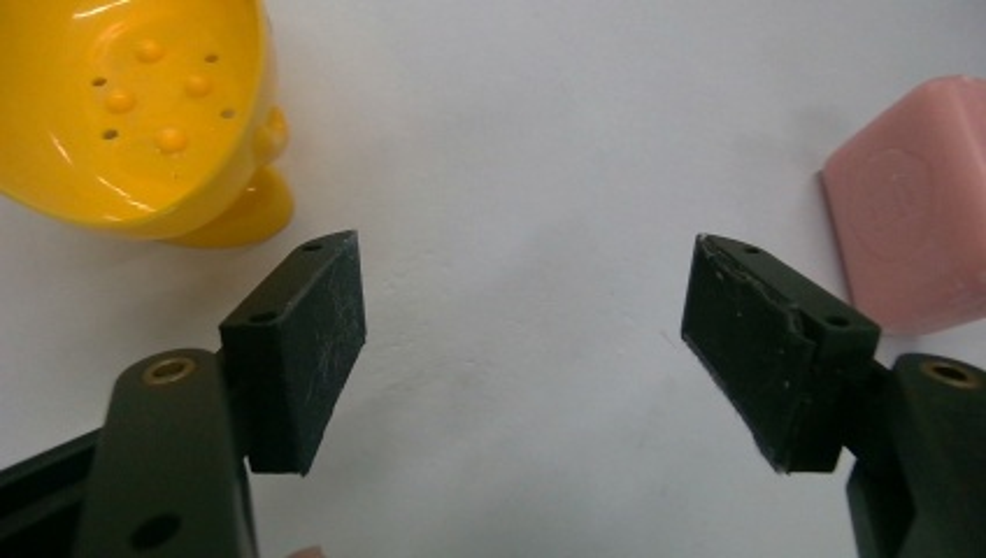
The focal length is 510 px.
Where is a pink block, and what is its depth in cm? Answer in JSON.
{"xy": [905, 173], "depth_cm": 16.8}
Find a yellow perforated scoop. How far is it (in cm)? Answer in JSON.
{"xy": [145, 126], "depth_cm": 14.5}
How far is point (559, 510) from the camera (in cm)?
14.2
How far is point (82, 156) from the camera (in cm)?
13.6
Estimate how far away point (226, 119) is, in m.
0.15
